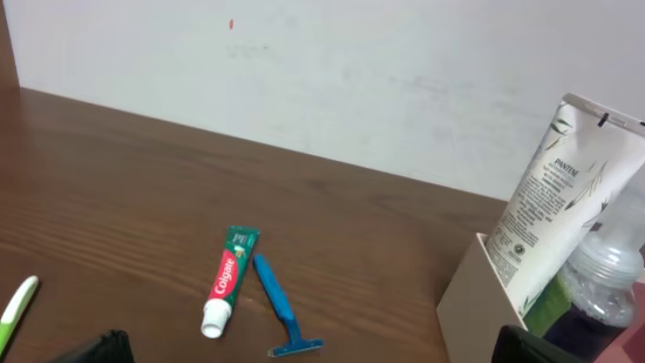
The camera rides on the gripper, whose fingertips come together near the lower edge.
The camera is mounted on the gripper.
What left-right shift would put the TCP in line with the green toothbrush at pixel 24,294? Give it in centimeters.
21.0 cm to the left, approximately.
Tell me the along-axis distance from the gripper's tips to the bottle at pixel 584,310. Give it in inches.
5.1 in or so.
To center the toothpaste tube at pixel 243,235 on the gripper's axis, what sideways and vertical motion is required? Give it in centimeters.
It's 6.3 cm to the left and 11.9 cm down.
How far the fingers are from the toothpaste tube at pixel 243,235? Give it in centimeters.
The gap is 29.9 cm.
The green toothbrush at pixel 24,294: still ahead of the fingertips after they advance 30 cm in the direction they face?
No
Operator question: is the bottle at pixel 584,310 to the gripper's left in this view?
No
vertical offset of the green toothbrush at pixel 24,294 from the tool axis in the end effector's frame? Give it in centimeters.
You'd move 10.6 cm down.
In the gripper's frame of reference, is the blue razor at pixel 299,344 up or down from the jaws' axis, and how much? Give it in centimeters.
The up/down move of the end effector in its own frame that lines it up with the blue razor at pixel 299,344 is 14.8 cm down.
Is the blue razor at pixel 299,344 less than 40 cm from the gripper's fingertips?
Yes
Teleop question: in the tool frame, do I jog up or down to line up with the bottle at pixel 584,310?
For pointing at the bottle at pixel 584,310, the required vertical shift in gripper coordinates is down.
